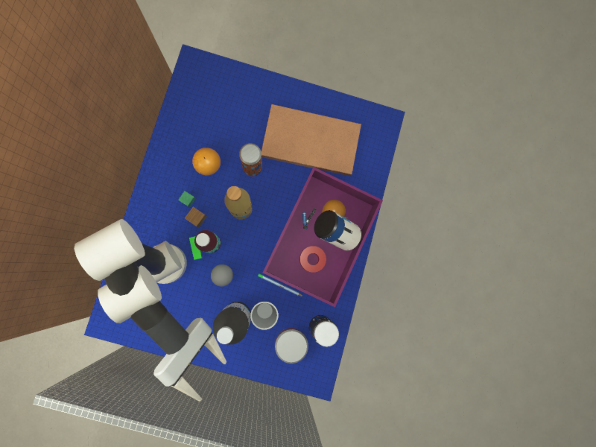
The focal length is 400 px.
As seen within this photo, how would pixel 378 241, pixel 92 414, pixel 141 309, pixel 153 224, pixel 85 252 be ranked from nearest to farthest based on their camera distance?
pixel 85 252 < pixel 141 309 < pixel 92 414 < pixel 153 224 < pixel 378 241

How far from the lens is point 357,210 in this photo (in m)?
1.106

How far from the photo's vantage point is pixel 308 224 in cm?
109.2

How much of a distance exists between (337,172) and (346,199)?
7.8 cm

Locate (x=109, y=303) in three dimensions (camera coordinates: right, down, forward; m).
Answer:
(-0.342, 0.145, 0.728)

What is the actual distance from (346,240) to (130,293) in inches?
19.96

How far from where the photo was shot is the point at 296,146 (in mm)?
1092

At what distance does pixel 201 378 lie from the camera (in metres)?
1.307

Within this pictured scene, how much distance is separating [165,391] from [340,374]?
2.744 feet

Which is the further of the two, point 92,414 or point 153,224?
point 153,224

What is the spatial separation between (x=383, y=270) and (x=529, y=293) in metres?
0.679

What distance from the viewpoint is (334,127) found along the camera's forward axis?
1.106 meters

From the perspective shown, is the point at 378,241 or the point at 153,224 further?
the point at 378,241

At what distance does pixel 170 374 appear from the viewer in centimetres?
78.3

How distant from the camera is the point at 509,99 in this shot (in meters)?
1.912

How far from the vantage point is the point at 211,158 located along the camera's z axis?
3.382 ft

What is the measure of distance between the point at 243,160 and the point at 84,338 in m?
1.197

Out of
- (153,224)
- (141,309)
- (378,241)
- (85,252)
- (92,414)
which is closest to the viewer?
(85,252)

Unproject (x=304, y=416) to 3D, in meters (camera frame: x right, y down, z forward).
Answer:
(0.019, 0.589, 1.224)

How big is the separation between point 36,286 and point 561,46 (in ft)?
7.799

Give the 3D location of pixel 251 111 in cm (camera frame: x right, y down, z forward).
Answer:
(-12.9, -31.2, 111.7)

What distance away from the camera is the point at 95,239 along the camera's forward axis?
678 mm
